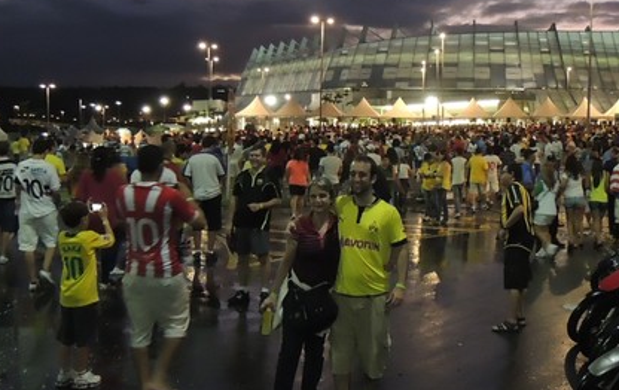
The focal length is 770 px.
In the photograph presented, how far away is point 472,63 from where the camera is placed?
237ft

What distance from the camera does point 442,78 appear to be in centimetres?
7153

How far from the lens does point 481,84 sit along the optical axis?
70469 millimetres

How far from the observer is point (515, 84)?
2758 inches

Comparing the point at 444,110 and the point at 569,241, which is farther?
the point at 444,110

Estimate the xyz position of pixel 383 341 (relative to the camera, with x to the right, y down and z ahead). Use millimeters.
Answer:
(506, 1004, 5313)

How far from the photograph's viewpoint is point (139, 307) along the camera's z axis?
222 inches

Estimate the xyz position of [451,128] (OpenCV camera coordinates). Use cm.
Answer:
(704, -328, 3790)

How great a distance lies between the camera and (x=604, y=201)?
13.0 meters

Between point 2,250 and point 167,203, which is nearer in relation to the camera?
point 167,203

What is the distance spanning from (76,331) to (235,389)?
4.23ft

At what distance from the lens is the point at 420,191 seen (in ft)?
66.7

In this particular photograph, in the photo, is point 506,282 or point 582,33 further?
point 582,33

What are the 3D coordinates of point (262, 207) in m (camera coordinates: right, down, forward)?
(-0.51, 0.14, 8.60)

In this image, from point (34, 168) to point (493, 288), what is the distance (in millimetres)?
5761

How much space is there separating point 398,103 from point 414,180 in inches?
918

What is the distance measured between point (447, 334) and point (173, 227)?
10.9 feet

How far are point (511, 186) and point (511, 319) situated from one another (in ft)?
4.53

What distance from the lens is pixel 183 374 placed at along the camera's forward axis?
647cm

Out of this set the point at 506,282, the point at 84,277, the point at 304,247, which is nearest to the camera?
the point at 304,247

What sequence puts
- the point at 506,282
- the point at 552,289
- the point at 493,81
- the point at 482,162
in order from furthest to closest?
the point at 493,81
the point at 482,162
the point at 552,289
the point at 506,282

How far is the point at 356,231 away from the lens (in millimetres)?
5301

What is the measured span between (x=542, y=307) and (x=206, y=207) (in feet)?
14.2
